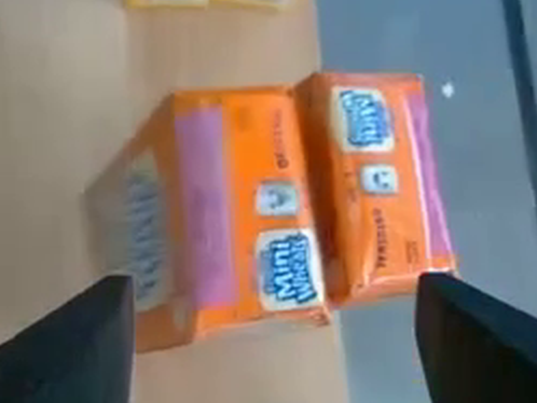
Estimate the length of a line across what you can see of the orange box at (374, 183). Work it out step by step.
True size ~ 7.0 cm
Edges: (355, 73), (394, 294)
Apparent size = sqrt((394 - 355)**2 + (294 - 73)**2) = 224 px
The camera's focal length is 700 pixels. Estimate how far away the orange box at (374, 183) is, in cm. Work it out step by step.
Distance = focal length * true size / apparent size = 700 * 7.0 / 224 = 21.9 cm
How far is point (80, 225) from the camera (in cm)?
30.2
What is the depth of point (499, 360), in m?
0.080
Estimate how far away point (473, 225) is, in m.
1.729
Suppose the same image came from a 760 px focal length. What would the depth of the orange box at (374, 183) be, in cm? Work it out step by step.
Distance = focal length * true size / apparent size = 760 * 7.0 / 224 = 23.8 cm
